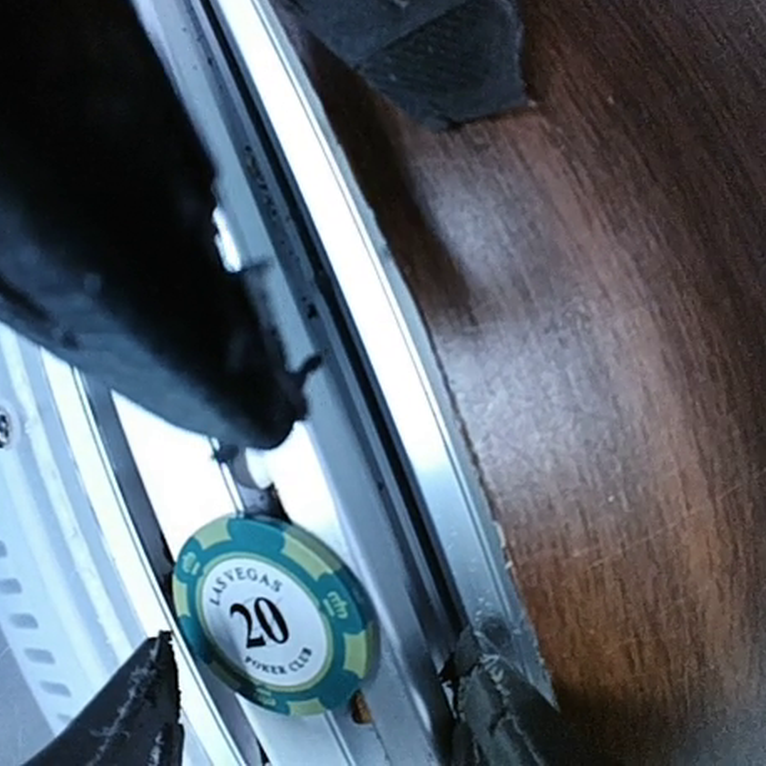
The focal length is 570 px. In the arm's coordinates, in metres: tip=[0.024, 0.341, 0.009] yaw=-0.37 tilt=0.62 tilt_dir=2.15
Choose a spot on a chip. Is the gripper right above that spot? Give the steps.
Chip: at (273, 611)
Where the gripper would land: (315, 664)
Offset right in the image ≈ -0.005 m
Offset up in the image ≈ 0.012 m
Image right, in the arm's axes = (cos(yaw), sin(yaw)) = (cos(-0.37), sin(-0.37)) = (0.932, -0.362)
Image up, in the arm's axes = (-sin(yaw), cos(yaw)) = (0.362, 0.932)
Move = offset right · image right + offset up · image up = -0.005 · (0.932, -0.362) + 0.012 · (0.362, 0.932) = (0.000, 0.013) m
Goal = tip + move = (0.024, 0.341) + (0.000, 0.013) = (0.024, 0.354) m
Distance to move = √(0.000² + 0.013²) = 0.013 m
Lined up (within 0.02 m)? 0.013 < 0.02, so yes
